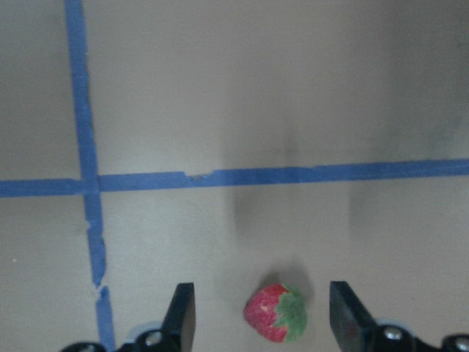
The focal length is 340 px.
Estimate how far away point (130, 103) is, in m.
0.19
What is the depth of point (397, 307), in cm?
21.3
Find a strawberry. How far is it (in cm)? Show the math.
Pixel: (275, 312)
Edges: (258, 292), (301, 334)
Size in pixels = √((301 − 258)² + (334 − 292)²) = 60 px
True size ≈ 3.2 cm
Depth = focal length × true size ÷ size in pixels = 340 × 3.2 ÷ 60 = 18.1 cm
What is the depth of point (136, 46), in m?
0.18
